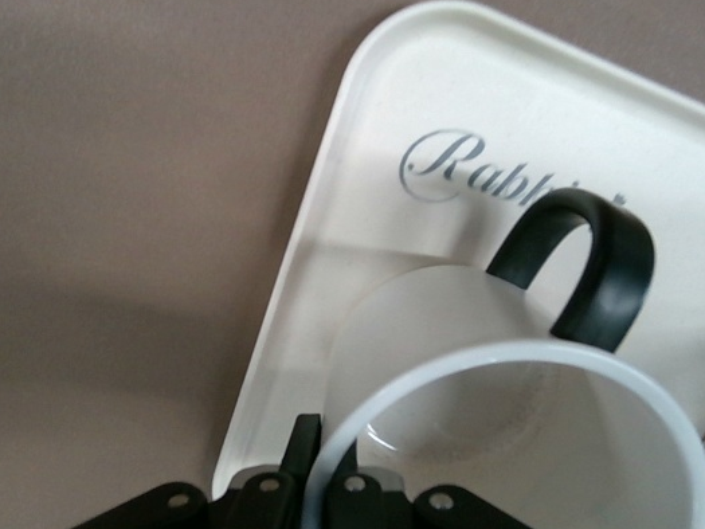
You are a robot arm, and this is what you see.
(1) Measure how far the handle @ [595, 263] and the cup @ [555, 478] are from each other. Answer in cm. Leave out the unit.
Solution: 8.4
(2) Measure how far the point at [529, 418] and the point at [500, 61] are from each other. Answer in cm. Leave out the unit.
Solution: 12.2
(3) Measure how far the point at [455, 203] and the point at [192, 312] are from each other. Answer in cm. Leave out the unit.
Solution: 10.2
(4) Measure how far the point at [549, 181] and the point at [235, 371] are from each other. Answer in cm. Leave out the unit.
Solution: 13.5
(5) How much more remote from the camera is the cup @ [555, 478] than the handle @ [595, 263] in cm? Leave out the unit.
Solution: 4.9
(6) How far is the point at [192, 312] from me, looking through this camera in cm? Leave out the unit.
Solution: 18.8
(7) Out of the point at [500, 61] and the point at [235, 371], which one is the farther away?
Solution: point at [235, 371]
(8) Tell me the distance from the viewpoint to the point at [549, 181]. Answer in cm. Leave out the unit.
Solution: 18.6
